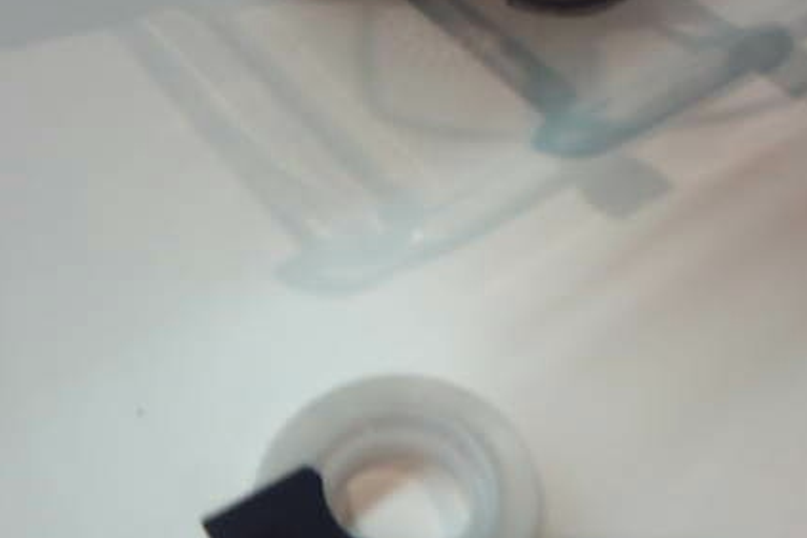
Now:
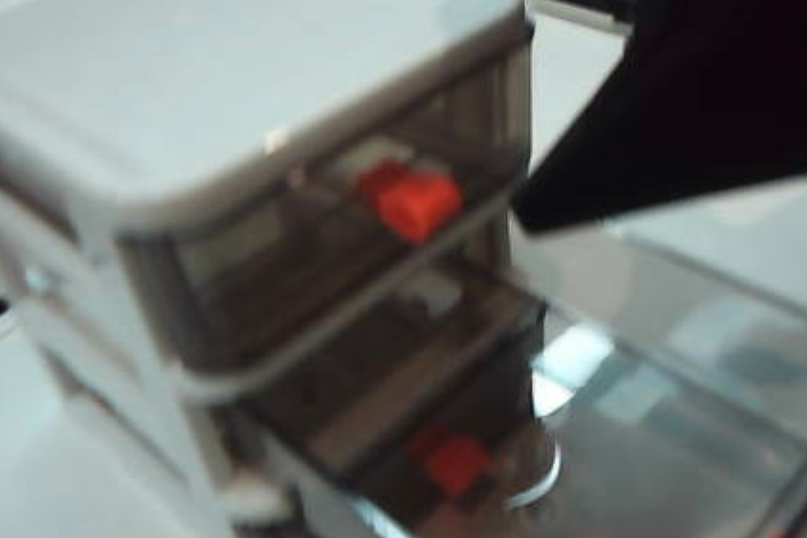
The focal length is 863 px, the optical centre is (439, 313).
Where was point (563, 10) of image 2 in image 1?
out of view
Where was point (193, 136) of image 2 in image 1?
out of view
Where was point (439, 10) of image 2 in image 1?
out of view
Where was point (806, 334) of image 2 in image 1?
out of view
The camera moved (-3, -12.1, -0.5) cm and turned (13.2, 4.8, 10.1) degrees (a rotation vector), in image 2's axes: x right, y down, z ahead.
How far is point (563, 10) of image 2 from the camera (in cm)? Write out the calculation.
Same point in image 1: out of view, so can't triangulate
Estimated depth ≈ 60.8 cm
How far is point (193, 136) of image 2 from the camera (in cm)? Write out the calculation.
Same point in image 1: out of view, so can't triangulate
Estimated depth ≈ 19.9 cm
